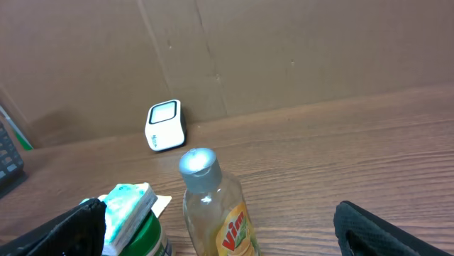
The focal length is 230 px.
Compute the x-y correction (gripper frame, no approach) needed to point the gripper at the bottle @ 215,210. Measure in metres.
Move the gripper 0.008 m left and 0.066 m down.

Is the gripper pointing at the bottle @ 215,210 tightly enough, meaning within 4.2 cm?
no

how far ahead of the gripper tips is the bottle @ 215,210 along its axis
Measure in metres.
The bottle @ 215,210 is 0.069 m ahead.

